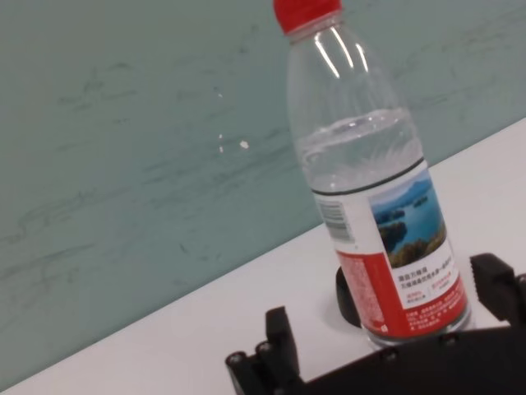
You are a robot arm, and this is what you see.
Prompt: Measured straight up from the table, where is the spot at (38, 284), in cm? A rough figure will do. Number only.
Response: 8

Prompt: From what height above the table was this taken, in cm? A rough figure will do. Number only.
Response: 20

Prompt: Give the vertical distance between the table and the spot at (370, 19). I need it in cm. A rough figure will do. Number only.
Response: 20

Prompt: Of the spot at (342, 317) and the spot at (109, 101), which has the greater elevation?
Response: spot at (109, 101)

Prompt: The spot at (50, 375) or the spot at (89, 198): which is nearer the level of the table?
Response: spot at (50, 375)

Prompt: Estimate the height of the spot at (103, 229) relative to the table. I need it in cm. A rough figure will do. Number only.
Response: 10

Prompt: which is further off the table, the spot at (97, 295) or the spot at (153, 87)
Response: spot at (153, 87)

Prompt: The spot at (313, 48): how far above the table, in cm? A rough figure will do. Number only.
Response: 20

